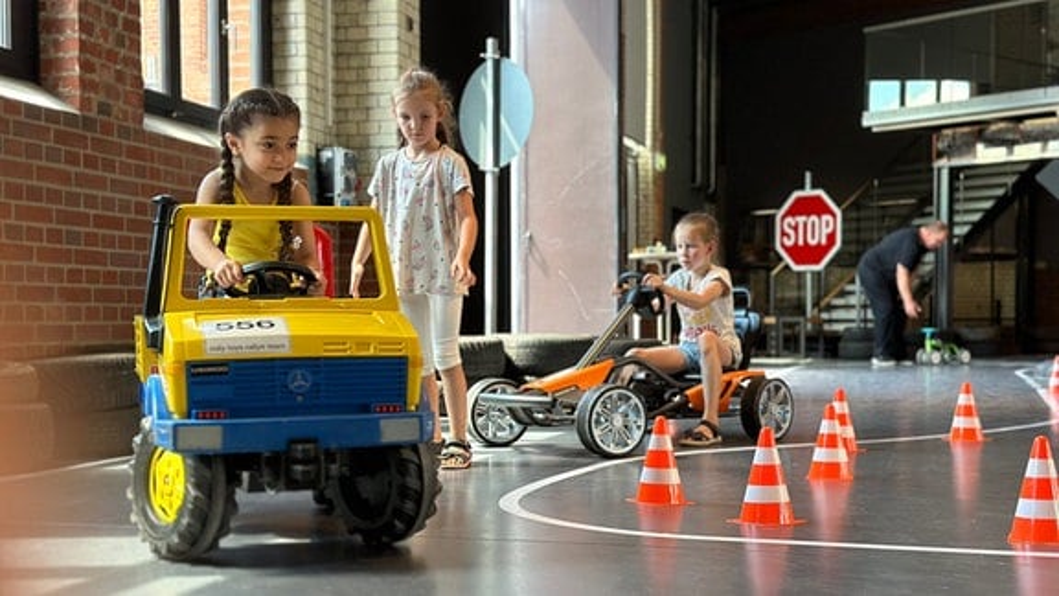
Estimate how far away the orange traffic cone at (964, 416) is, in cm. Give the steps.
Endpoints: (966, 381), (966, 443)
Real size ≈ 31.2 cm
Apparent size = 443 - 381 = 62 px
Focal length ≈ 1200 px
Distance from the camera = focal length × real size / apparent size = 1200 × 31.2 / 62 = 603.9 cm
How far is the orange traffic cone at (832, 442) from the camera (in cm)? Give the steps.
Endpoints: (830, 403), (829, 481)
Real size ≈ 31.2 cm
Apparent size = √((830 - 829)² + (481 - 403)²) = 78 px
Distance from the camera = focal length × real size / apparent size = 1200 × 31.2 / 78 = 480.0 cm
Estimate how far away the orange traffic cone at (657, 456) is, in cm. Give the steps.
Endpoints: (657, 416), (676, 505)
Real size ≈ 31.6 cm
Apparent size = √((676 - 657)² + (505 - 416)²) = 91 px
Distance from the camera = focal length × real size / apparent size = 1200 × 31.6 / 91 = 416.7 cm
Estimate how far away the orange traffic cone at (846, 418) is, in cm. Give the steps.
Endpoints: (837, 388), (853, 456)
Real size ≈ 33.5 cm
Apparent size = √((853 - 837)² + (456 - 388)²) = 70 px
Distance from the camera = focal length × real size / apparent size = 1200 × 33.5 / 70 = 574.3 cm
